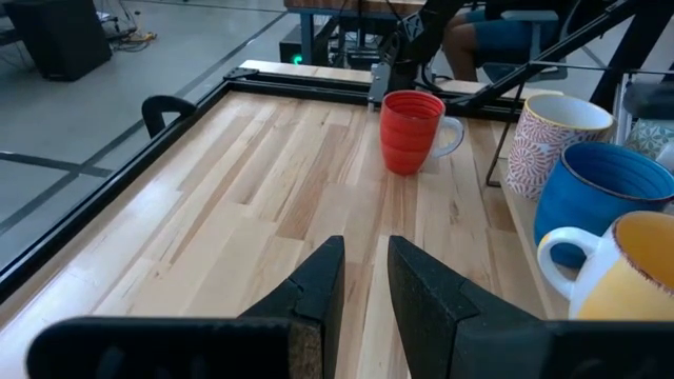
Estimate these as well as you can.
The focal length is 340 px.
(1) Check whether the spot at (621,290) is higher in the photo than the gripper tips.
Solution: No.
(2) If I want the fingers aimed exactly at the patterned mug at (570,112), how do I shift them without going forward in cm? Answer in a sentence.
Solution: I'd say 25.2 centimetres to the right and 1.0 centimetres up.
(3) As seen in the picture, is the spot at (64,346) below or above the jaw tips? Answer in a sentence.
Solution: In the picture, the spot at (64,346) is below the jaw tips.
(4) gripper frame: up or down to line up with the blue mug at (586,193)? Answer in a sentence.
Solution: To aim directly at the blue mug at (586,193), the end effector must shift, in its own frame, down.
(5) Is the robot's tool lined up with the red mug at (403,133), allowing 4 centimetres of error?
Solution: No
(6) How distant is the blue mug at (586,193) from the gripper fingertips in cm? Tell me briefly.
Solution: 26.9 centimetres from the fingertips.
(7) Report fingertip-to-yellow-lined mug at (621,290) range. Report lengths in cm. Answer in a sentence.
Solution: I'd put it at 21.1 centimetres.
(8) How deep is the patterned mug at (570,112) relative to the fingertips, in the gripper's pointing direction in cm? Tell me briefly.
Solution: Something like 29.8 centimetres.
